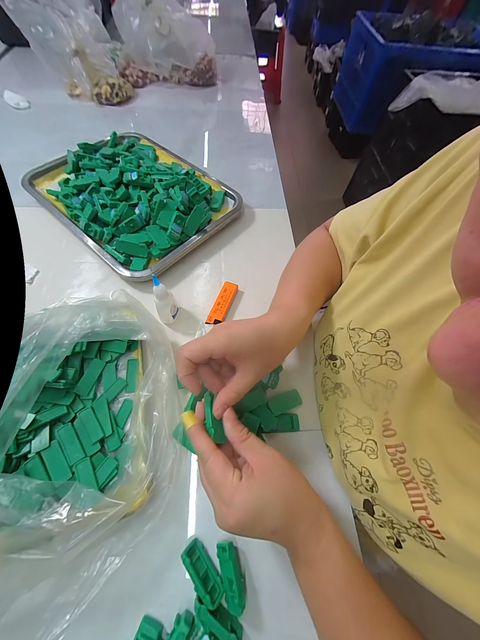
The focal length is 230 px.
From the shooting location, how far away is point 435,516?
163 mm

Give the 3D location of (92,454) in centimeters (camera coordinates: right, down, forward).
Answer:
(-15.3, 14.0, 23.8)

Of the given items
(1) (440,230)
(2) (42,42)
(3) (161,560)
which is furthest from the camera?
(2) (42,42)

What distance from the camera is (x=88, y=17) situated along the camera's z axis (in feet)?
1.978

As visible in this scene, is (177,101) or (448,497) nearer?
(448,497)

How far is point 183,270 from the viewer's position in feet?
1.253

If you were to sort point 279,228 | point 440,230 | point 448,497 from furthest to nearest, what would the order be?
point 279,228 → point 440,230 → point 448,497

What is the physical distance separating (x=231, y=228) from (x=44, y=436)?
1.298 ft

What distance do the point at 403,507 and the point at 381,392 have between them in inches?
3.45

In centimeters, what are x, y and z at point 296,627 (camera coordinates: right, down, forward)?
(4.9, 26.9, 20.0)

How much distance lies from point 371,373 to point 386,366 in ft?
0.051

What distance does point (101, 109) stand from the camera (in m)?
0.606

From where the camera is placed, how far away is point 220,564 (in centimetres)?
21.3

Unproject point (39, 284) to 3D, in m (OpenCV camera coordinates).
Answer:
(-0.310, -0.055, 0.355)

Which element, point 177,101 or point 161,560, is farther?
point 177,101

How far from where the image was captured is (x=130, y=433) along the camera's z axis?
24.5 centimetres

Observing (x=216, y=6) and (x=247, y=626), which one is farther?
(x=216, y=6)

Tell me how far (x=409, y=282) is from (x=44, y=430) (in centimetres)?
38.7

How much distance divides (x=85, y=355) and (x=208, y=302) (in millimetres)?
172

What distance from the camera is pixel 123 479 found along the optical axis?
0.229 m

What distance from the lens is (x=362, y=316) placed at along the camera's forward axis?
9.46 inches

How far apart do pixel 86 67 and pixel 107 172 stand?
1.345ft

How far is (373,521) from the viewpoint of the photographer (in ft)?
0.687
